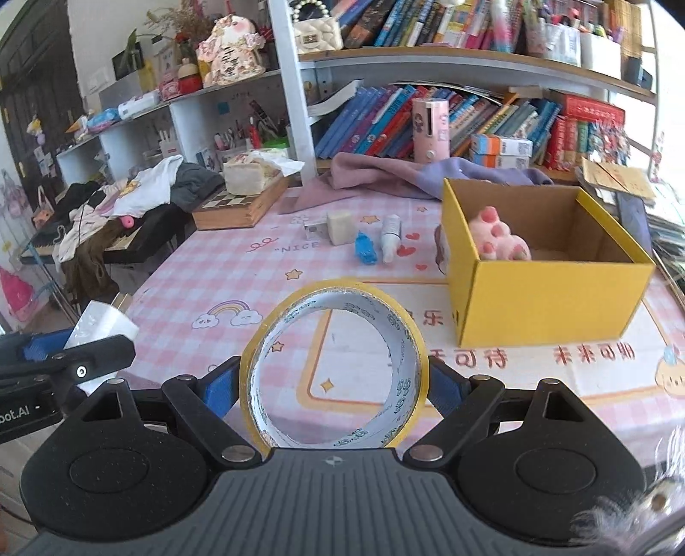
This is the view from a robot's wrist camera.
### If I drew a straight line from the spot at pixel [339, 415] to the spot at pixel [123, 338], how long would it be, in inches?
8.5 in.

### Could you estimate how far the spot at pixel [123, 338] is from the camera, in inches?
5.6 in.

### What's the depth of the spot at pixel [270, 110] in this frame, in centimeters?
93.1 cm.

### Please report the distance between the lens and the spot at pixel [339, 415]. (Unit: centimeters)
29.4 cm.

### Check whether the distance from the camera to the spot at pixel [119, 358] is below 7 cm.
Nope.

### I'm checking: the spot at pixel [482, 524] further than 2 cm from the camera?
Yep.

